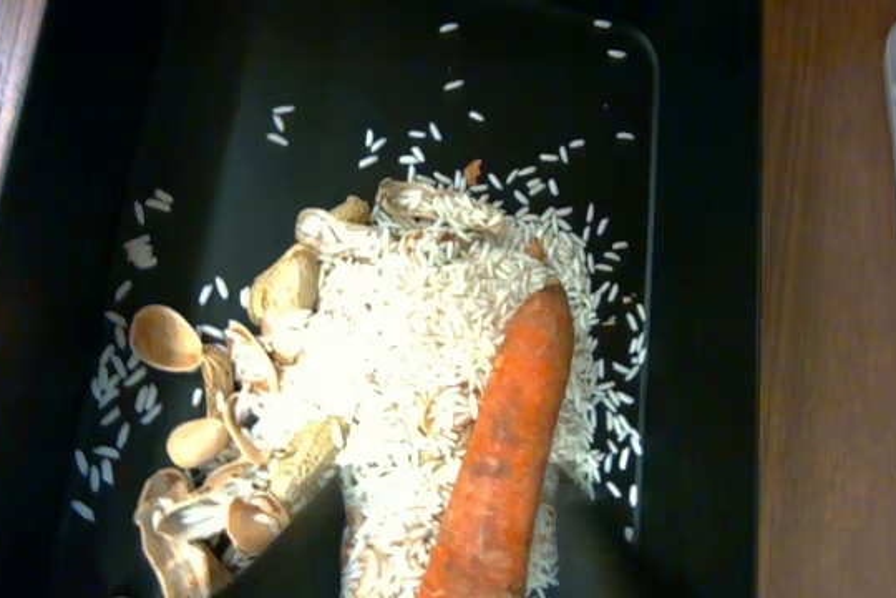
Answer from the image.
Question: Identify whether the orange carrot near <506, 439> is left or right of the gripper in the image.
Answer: Right.

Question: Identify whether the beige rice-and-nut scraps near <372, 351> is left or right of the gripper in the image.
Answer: Left.

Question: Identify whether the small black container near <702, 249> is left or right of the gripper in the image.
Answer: Right.

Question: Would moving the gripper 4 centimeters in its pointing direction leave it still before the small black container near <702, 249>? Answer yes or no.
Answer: Yes.

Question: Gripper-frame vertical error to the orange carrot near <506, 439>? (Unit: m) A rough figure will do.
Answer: 0.02 meters down.

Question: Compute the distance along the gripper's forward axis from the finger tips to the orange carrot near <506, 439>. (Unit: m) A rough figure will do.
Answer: ~0.04 meters.

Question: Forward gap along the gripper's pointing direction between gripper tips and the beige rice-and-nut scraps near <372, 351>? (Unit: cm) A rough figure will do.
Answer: ~6 centimeters.

